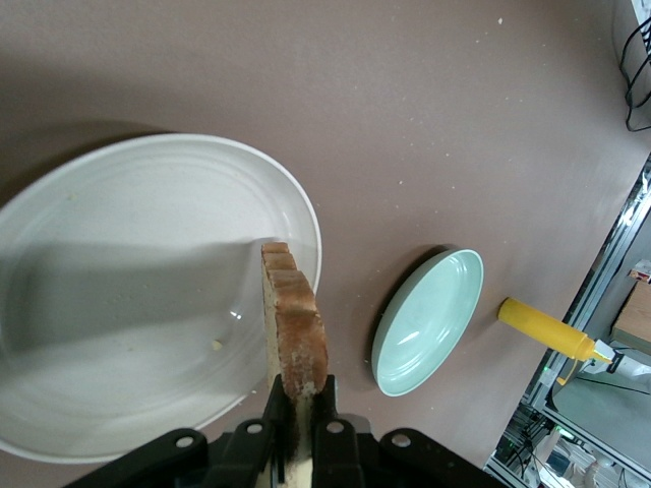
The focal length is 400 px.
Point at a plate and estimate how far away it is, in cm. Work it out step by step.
Pixel: (428, 314)
Opposite edges: (379, 387), (471, 250)
Size in pixels = sqrt((471 - 379)**2 + (387 - 250)**2) = 165 px
Physical size ~ 19.7 cm
Distance from the camera = focal length * physical size / size in pixels = 400 * 19.7 / 165 = 47.8 cm
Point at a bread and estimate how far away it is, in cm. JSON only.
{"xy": [297, 350], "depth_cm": 13.3}
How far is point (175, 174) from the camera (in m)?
0.21
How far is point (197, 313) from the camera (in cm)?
25.7
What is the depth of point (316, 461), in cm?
9.5
